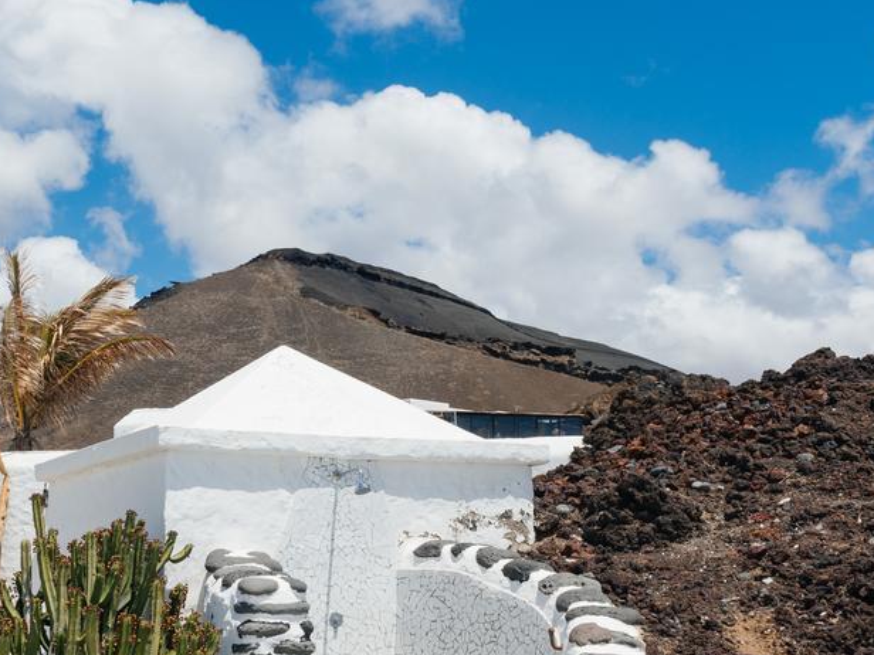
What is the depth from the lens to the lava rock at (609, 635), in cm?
599.6
